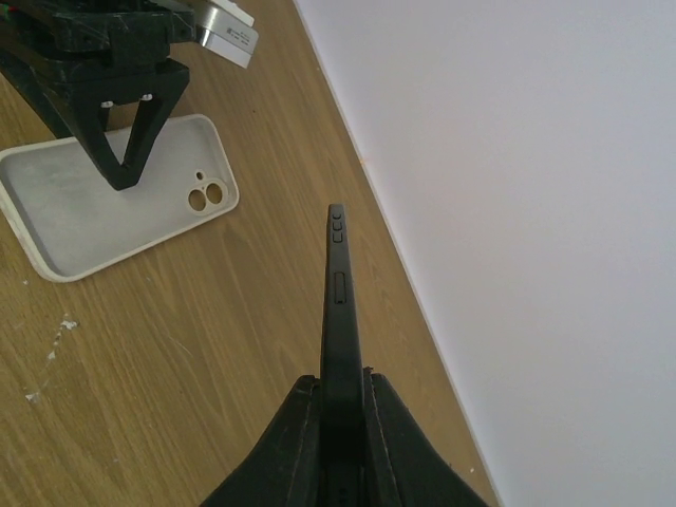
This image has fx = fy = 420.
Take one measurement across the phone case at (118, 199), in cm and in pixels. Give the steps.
Real span ≈ 15.6 cm
Edge pixels: (9, 220), (233, 179)
Span in pixels = √((233 − 9)² + (220 − 179)²) = 228 px
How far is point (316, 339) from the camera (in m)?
0.371
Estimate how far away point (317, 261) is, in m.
0.398
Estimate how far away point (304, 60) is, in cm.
47.0
